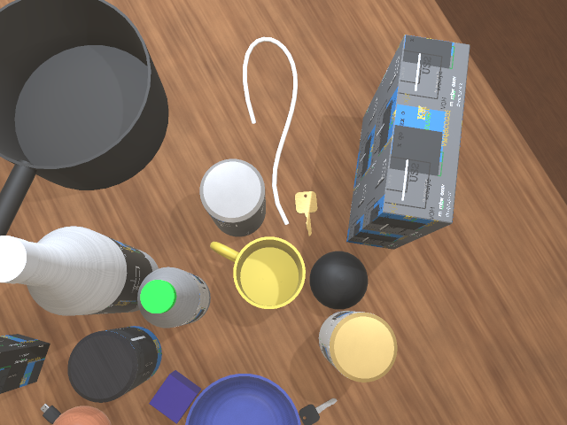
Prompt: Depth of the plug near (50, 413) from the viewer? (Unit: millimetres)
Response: approx. 595 mm

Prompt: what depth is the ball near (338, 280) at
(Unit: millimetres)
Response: approx. 570 mm

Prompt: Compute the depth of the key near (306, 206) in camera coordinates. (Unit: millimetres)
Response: approx. 647 mm

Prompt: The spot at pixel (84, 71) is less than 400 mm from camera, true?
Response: no

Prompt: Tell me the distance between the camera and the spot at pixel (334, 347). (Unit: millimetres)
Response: approx. 503 mm

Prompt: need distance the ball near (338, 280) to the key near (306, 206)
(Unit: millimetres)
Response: approx. 116 mm

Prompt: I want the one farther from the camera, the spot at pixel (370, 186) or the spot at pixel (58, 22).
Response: the spot at pixel (58, 22)

